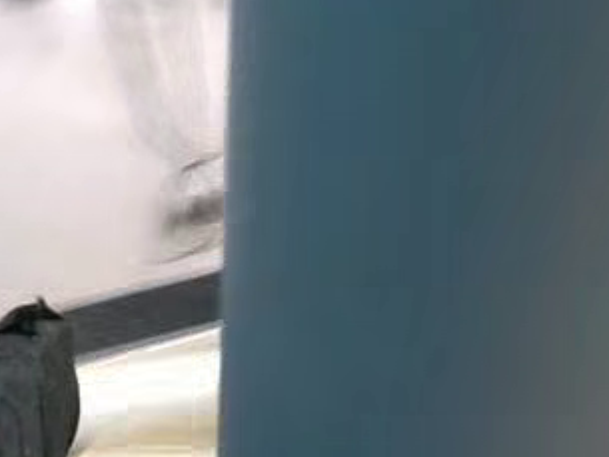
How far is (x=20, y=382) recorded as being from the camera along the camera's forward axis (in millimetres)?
78

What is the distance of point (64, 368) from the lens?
0.311ft

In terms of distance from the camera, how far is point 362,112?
0.05 meters

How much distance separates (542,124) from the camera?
0.154 feet

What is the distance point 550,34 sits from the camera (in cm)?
4.5

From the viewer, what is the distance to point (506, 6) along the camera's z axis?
4.5 centimetres

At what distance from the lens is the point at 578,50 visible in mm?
46

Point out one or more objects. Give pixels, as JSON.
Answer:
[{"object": "leg", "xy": [510, 256]}]

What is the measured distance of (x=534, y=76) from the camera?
4.6cm
